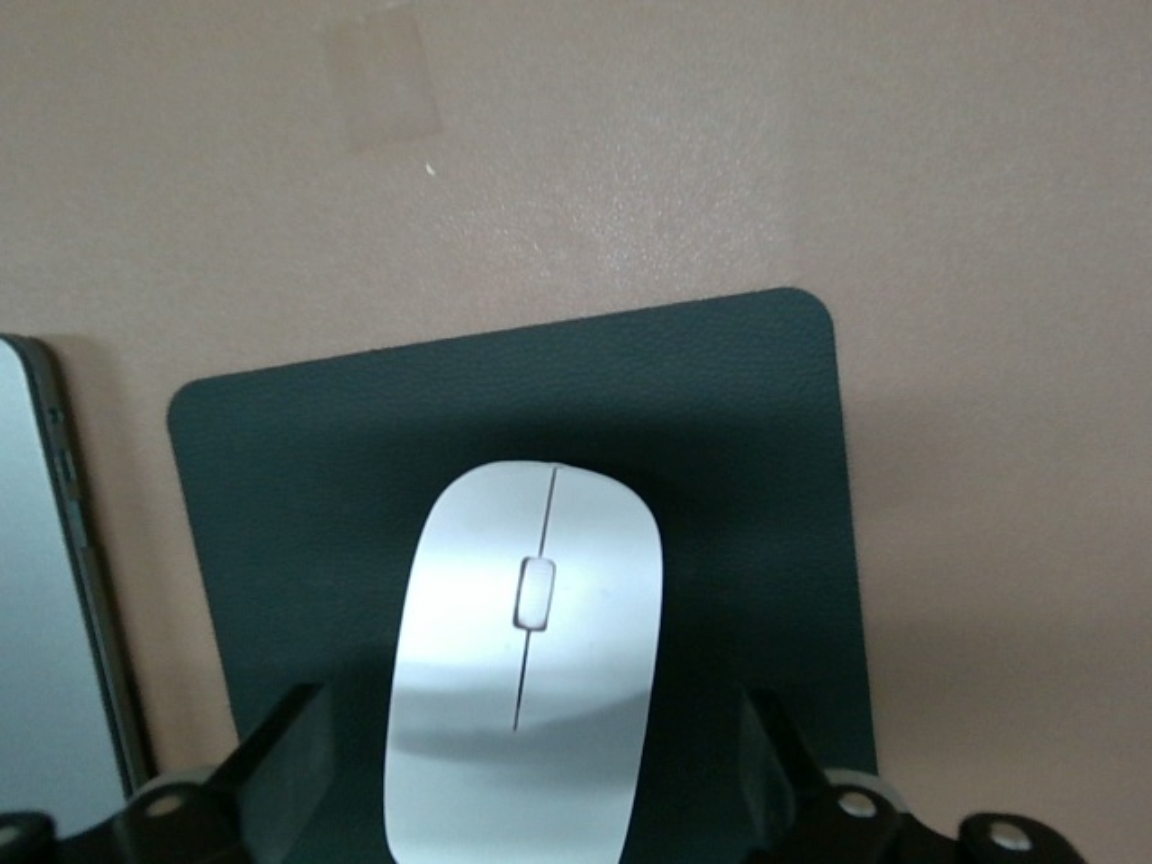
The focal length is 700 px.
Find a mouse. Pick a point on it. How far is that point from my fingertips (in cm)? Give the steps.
Where the fingertips would meet: pixel (537, 703), depth ≈ 16.4 cm
Mouse: pixel (530, 621), depth ≈ 15.1 cm
Forward = object depth − fingertip depth = 15.1 − 16.4 = -1.3 cm
Right of the fingertips ≈ -0.1 cm
Down from the fingertips ≈ -2.3 cm
Total distance = √(forward² + right² + down²) = √((-1.3)² + (-0.1)² + (-2.3)²) = 2.6 cm
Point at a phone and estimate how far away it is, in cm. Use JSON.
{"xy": [74, 747], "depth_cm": 17.3}
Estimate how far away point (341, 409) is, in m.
0.168
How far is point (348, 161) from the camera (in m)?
0.160
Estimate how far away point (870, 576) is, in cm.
16.8
